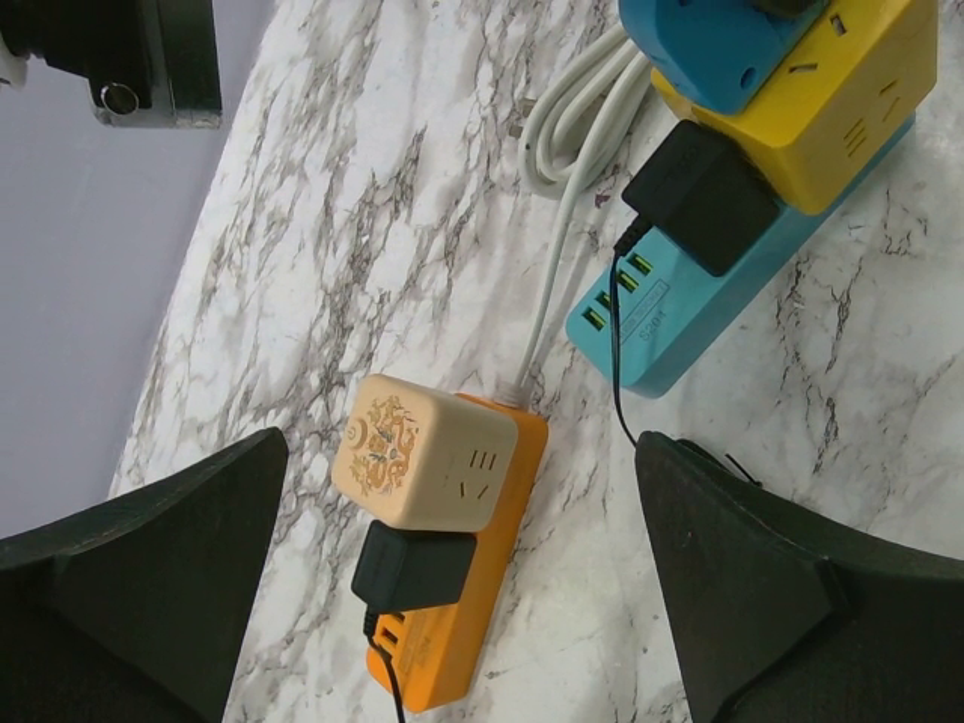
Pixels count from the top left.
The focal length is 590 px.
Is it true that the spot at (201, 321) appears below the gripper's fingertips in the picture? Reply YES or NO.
NO.
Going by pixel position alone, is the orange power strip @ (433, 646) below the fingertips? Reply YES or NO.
YES.
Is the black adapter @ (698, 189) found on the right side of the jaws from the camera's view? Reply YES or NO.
YES
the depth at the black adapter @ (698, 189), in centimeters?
It's 19.8 cm away.
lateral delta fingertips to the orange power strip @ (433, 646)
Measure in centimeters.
It's 2.0 cm left.
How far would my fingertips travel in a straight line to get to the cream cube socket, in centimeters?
My estimate: 9.2 cm.
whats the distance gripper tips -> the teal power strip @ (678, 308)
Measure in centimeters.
13.5 cm from the fingertips.
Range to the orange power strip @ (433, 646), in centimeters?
It's 29.0 cm away.
